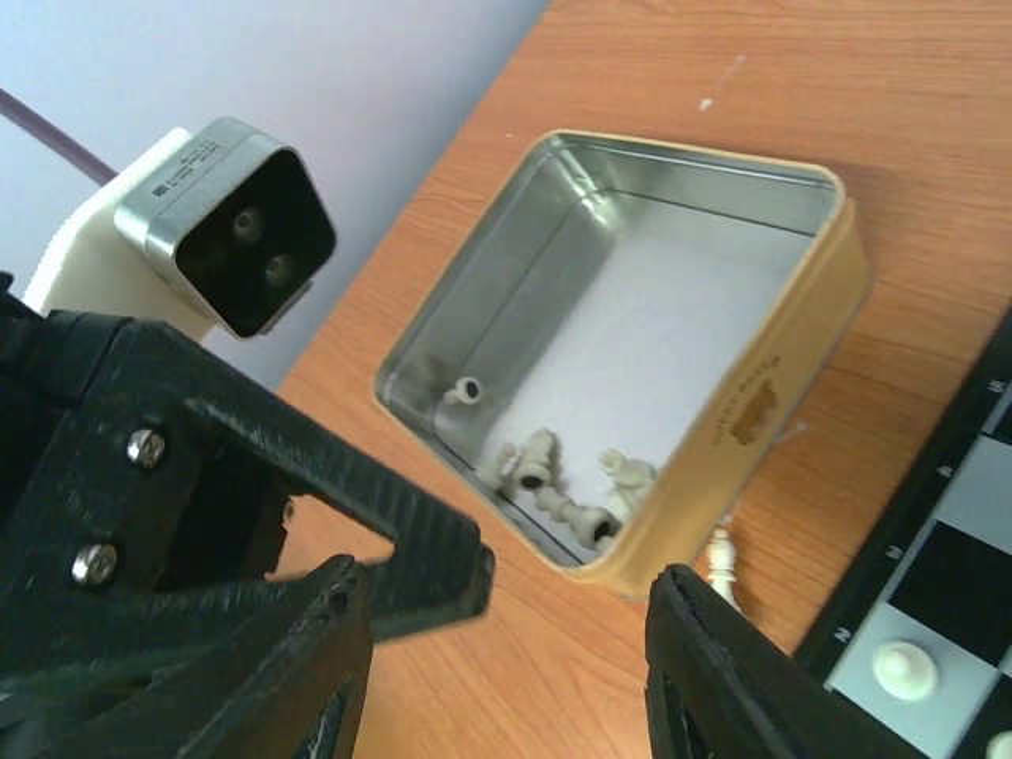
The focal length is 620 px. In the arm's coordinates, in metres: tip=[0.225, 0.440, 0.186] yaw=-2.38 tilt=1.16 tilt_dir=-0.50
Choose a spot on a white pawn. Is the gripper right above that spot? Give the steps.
White pawn: pixel (721, 552)
Spot straight below the gripper: (803, 690)
Offset right in the picture: about -0.019 m
Offset up in the picture: about 0.051 m
Picture right, in the arm's axes = (cos(yaw), sin(yaw)) = (cos(-2.38), sin(-2.38)) = (-0.724, -0.690)
Picture up, in the arm's axes = (-sin(yaw), cos(yaw)) = (0.690, -0.724)
Move = offset right * picture right + offset up * picture up = -0.019 * (-0.724, -0.690) + 0.051 * (0.690, -0.724) = (0.049, -0.024) m
Target = tip + move = (0.225, 0.440) + (0.049, -0.024) = (0.274, 0.416) m
Distance to move = sqrt(0.049^2 + (-0.024)^2) = 0.055 m
Lined up (within 0.02 m)? 0.055 >= 0.02, so no
